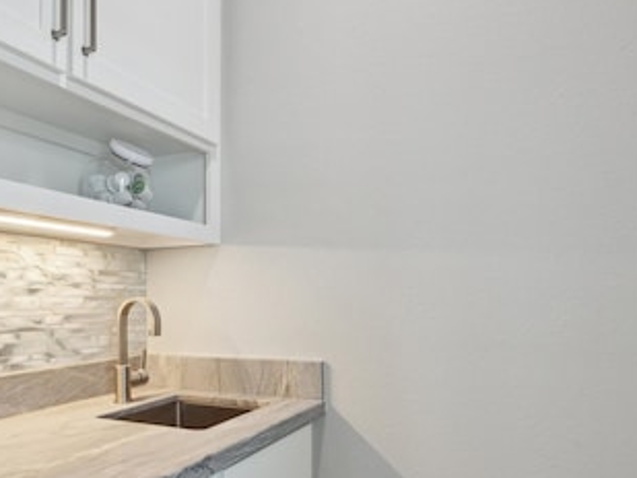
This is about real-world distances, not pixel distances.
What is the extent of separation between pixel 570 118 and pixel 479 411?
71cm

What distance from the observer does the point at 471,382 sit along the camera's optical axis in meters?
1.28

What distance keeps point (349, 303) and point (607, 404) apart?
64 cm

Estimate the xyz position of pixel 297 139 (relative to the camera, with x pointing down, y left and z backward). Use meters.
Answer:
(-0.27, 0.07, -1.53)

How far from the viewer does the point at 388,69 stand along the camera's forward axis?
1.46 meters

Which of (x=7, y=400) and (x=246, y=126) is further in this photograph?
(x=246, y=126)

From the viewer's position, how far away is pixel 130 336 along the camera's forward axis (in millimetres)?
1607

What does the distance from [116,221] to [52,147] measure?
35cm

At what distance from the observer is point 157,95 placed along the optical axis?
4.30ft

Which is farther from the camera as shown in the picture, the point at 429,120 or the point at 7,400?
the point at 429,120

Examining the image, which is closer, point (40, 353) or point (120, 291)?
point (40, 353)

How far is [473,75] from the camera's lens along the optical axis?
137 cm

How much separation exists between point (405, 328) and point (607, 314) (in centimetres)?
45

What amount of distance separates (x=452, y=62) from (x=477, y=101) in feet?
0.40

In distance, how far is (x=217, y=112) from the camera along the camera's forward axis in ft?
5.20

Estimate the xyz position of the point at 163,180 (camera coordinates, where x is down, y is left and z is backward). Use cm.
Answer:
(-17, 48, -162)

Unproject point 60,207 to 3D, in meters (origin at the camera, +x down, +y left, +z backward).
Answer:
(-0.06, 0.51, -1.02)

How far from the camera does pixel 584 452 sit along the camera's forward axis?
3.83 ft

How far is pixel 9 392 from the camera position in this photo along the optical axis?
1.19m

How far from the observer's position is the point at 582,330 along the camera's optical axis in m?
1.21

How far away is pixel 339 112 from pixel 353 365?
0.69 m
